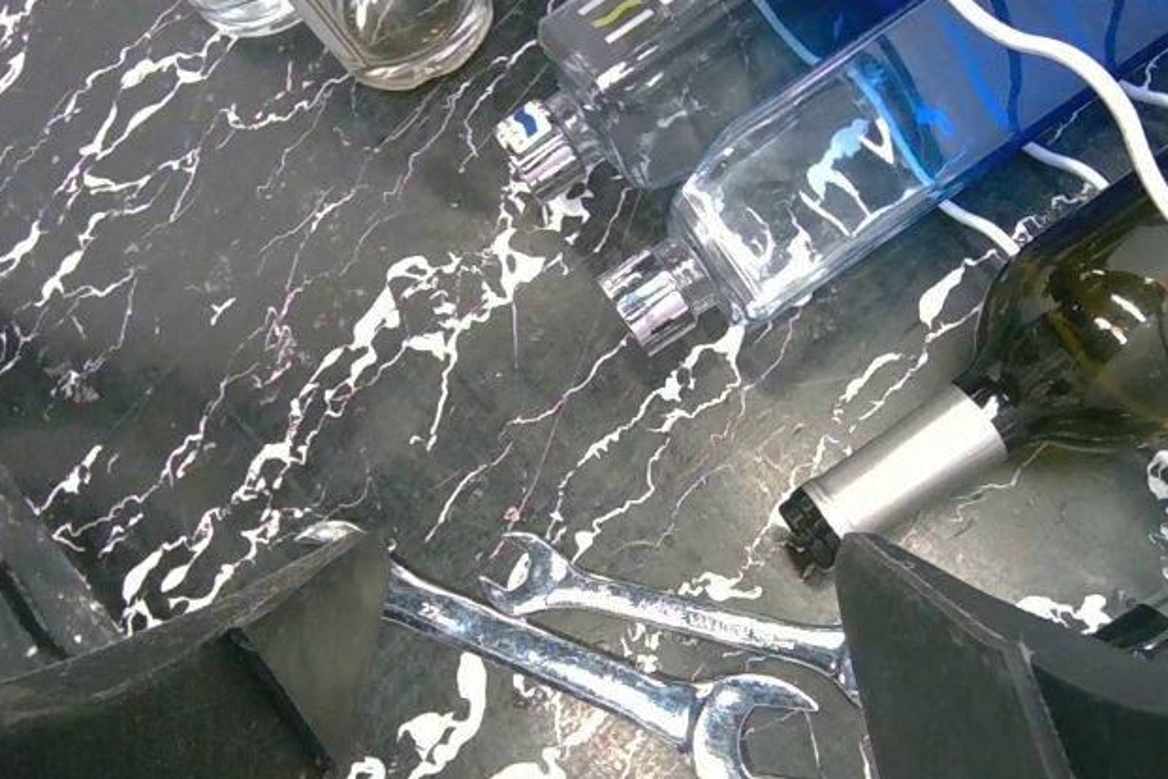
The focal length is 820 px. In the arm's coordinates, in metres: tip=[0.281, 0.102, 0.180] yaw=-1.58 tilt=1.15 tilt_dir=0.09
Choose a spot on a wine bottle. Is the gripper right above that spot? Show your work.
Wine bottle: pixel (1120, 339)
Going straight down, the gripper lands at: (705, 605)
Offset right in the image ≈ 0.130 m
Offset up in the image ≈ 0.068 m
Image right, in the arm's axes = (cos(yaw), sin(yaw)) = (cos(-1.58), sin(-1.58)) = (-0.009, -1.000)
Image up, in the arm's axes = (-sin(yaw), cos(yaw)) = (1.000, -0.009)
Move = offset right · image right + offset up · image up = 0.130 · (-0.009, -1.000) + 0.068 · (1.000, -0.009) = (0.067, -0.131) m
New position = tip + move = (0.281, 0.102) + (0.067, -0.131) = (0.348, -0.029) m
Distance to move = √(0.067² + (-0.131)²) = 0.147 m
Lined up (within 0.02 m)? 0.147 ≥ 0.02, so no
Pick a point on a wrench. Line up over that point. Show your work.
Wrench: pixel (550, 584)
Going straight down, the gripper lands at: (705, 605)
Offset right in the image ≈ -0.061 m
Offset up in the image ≈ 0.009 m
Image right, in the arm's axes = (cos(yaw), sin(yaw)) = (cos(-1.58), sin(-1.58)) = (-0.009, -1.000)
Image up, in the arm's axes = (-sin(yaw), cos(yaw)) = (1.000, -0.009)
Move = offset right · image right + offset up · image up = -0.061 · (-0.009, -1.000) + 0.009 · (1.000, -0.009) = (0.010, 0.061) m
New position = tip + move = (0.281, 0.102) + (0.010, 0.061) = (0.291, 0.163) m
Distance to move = √(0.010² + 0.061²) = 0.062 m
Lined up before the move (within 0.02 m)? 0.062 ≥ 0.02, so no
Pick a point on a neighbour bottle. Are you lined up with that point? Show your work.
Neighbour bottle: pixel (926, 102)
Going straight down, the gripper lands at: (705, 605)
Offset right in the image ≈ 0.084 m
Offset up in the image ≈ 0.150 m
Image right, in the arm's axes = (cos(yaw), sin(yaw)) = (cos(-1.58), sin(-1.58)) = (-0.009, -1.000)
Image up, in the arm's axes = (-sin(yaw), cos(yaw)) = (1.000, -0.009)
Move = offset right · image right + offset up · image up = 0.084 · (-0.009, -1.000) + 0.150 · (1.000, -0.009) = (0.149, -0.085) m
New position = tip + move = (0.281, 0.102) + (0.149, -0.085) = (0.430, 0.017) m
Distance to move = √(0.149² + (-0.085)²) = 0.172 m
Lined up (within 0.02 m)? 0.172 ≥ 0.02, so no
